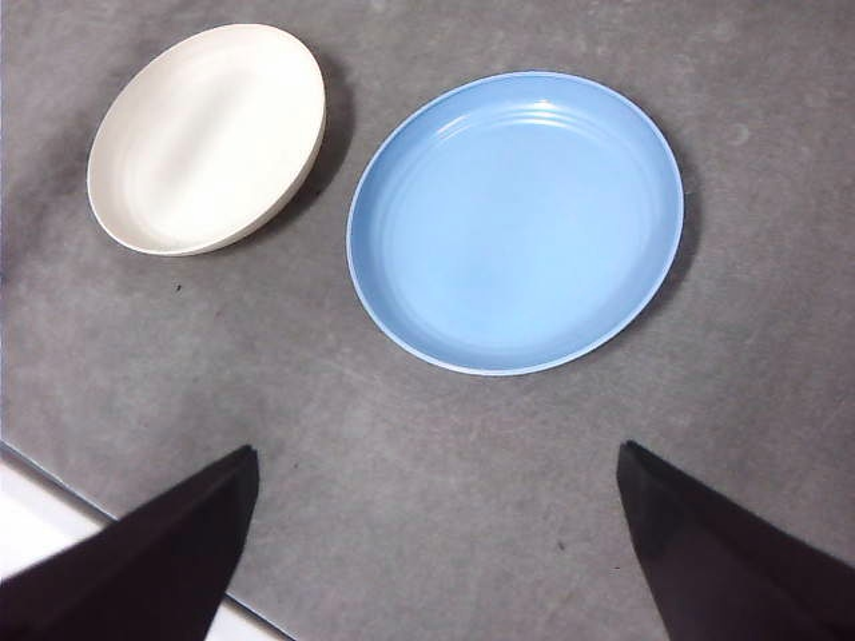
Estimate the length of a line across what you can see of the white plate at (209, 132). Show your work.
Physical span ≈ 19.7 cm
Opposite edges: (102, 225), (315, 59)
Span in pixels = sqrt((315 - 102)^2 + (225 - 59)^2) = 270 px
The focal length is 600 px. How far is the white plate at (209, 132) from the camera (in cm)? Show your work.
Depth = focal length * physical span / span in pixels = 600 * 19.7 / 270 = 43.8 cm
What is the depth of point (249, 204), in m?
0.43
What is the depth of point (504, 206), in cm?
38.3
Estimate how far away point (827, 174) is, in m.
0.34
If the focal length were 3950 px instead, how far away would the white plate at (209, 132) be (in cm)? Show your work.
Depth = focal length * physical span / span in pixels = 3950 * 19.7 / 270 = 288.2 cm
